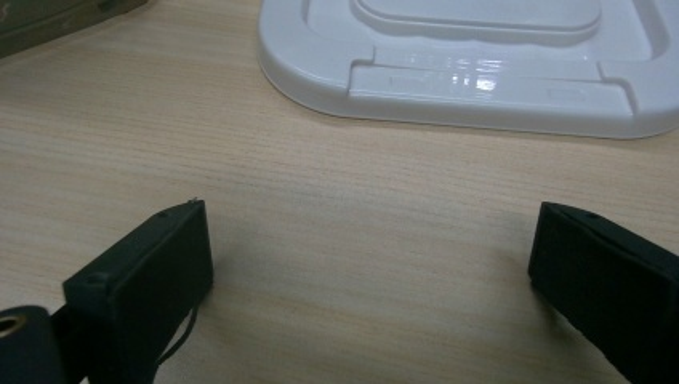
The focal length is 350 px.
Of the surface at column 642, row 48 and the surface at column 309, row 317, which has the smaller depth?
The surface at column 309, row 317.

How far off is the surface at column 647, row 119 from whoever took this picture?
113 mm.

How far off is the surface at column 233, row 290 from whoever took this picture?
95 mm.

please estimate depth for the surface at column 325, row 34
132 mm.

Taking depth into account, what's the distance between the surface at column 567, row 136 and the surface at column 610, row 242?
67 mm.

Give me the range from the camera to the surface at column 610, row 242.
66 mm.

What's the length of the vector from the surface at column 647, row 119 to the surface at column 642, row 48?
38 mm.

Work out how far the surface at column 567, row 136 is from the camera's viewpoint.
120 mm.

